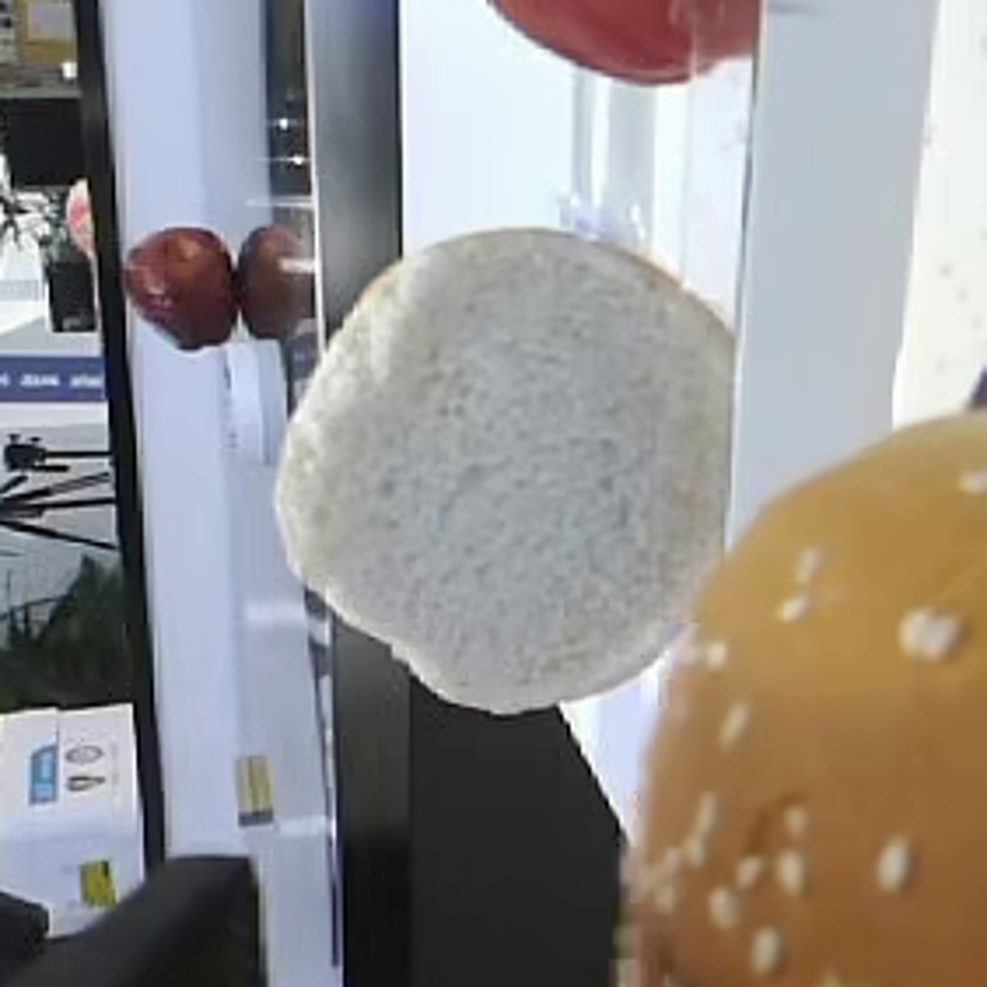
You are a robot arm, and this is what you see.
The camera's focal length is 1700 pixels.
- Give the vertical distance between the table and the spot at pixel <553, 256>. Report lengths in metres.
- Its height is 0.043 m.
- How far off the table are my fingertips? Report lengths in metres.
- I'd estimate 0.076 m.
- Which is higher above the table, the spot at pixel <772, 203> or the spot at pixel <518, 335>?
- The spot at pixel <518, 335> is higher.
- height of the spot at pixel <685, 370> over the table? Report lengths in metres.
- Its height is 0.020 m.
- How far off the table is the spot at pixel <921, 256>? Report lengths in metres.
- Its height is 0.000 m.
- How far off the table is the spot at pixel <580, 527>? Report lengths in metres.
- It's 0.037 m up.
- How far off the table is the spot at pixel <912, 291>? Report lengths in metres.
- Its height is 0.000 m.
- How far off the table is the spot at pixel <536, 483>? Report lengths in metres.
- Its height is 0.045 m.
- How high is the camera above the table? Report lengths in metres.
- The camera is at 0.115 m.
